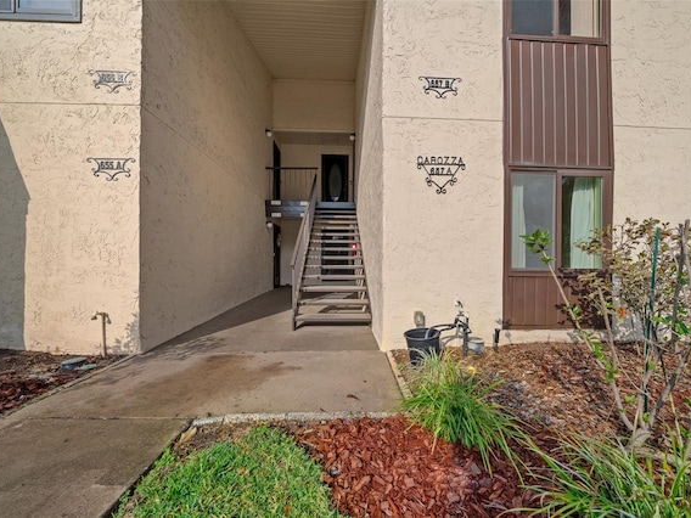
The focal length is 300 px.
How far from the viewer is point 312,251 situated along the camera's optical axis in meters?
7.25

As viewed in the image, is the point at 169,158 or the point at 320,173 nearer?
the point at 169,158

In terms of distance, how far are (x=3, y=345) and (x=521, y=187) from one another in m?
7.32

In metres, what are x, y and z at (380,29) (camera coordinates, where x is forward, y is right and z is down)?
(4.27, 0.50, -3.23)

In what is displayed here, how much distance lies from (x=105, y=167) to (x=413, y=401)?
4.76 meters

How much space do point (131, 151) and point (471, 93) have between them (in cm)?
460

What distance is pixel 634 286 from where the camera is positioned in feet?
9.43

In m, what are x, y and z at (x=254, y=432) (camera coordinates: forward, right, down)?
(2.26, -0.66, 1.27)

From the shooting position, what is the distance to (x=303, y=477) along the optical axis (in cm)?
177

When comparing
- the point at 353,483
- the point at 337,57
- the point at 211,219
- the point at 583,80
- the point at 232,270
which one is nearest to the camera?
the point at 353,483

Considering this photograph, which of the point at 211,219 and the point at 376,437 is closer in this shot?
the point at 376,437

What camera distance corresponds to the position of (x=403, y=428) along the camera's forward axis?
222 centimetres

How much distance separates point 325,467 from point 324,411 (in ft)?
2.15

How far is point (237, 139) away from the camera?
7.49m

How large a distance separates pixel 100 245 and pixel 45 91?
2.14m

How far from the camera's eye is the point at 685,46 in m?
4.03

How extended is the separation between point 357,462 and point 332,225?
7068mm

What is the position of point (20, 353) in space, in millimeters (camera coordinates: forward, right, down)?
(4156, -4307, 1251)

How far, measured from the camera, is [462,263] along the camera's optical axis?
401cm

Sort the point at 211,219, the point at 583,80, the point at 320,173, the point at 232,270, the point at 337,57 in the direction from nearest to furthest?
the point at 583,80
the point at 211,219
the point at 232,270
the point at 337,57
the point at 320,173

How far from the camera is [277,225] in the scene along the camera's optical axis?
11414 millimetres

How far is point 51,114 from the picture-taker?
4.16m

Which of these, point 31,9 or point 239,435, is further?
point 31,9
